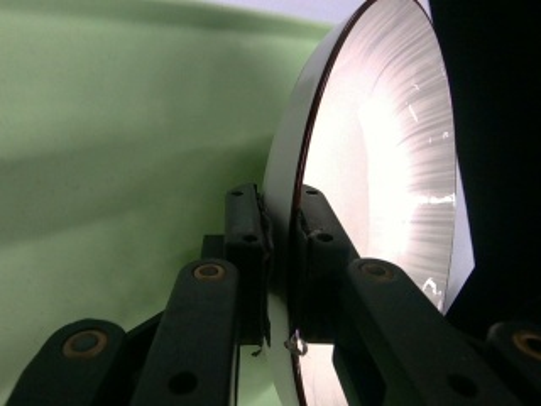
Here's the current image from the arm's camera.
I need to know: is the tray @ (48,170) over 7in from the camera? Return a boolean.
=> False
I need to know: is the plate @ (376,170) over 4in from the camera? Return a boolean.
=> True
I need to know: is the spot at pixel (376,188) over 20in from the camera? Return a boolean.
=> False
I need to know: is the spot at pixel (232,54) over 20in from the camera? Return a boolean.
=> False
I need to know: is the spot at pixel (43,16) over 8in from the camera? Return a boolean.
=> False
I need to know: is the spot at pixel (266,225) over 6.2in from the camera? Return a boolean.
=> False
